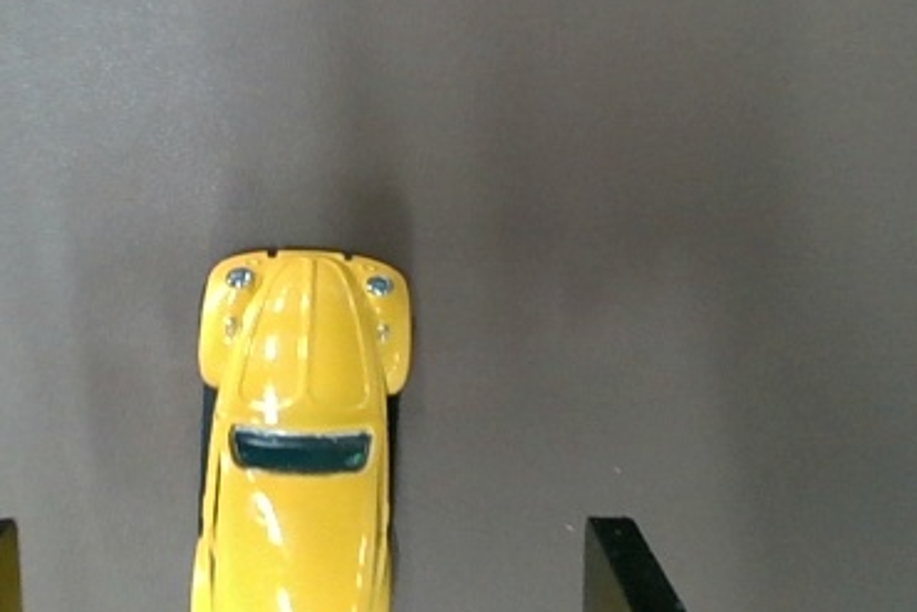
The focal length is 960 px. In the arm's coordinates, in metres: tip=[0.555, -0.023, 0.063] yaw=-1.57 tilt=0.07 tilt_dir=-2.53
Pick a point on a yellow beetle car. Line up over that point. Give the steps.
Yellow beetle car: at (303, 345)
Going straight down, the gripper lands at: (307, 450)
Offset right in the image ~ 0.000 m
Offset up in the image ~ 0.020 m
Image right, in the arm's axes = (cos(yaw), sin(yaw)) = (cos(-1.57), sin(-1.57)) = (0.001, -1.000)
Image up, in the arm's axes = (-sin(yaw), cos(yaw)) = (1.000, 0.001)
Move = offset right * image right + offset up * image up = 0.000 * (0.001, -1.000) + 0.020 * (1.000, 0.001) = (0.020, 0.000) m
New position = tip + move = (0.555, -0.023) + (0.020, 0.000) = (0.575, -0.023) m
Distance to move = sqrt(0.020**2 + 0.000**2) = 0.02000 m
Lined up before the move (within 0.02 m)? 0.02000 >= 0.02, so no
